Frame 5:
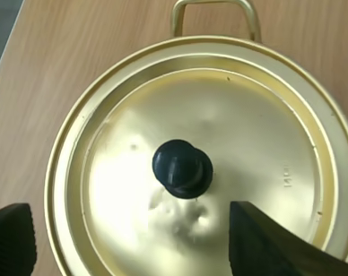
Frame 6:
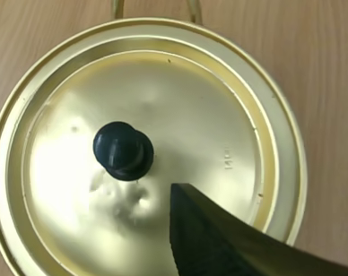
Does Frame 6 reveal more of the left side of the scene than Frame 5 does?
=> No
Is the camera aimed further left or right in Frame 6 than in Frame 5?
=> Right
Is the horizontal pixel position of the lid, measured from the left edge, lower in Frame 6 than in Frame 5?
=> Yes
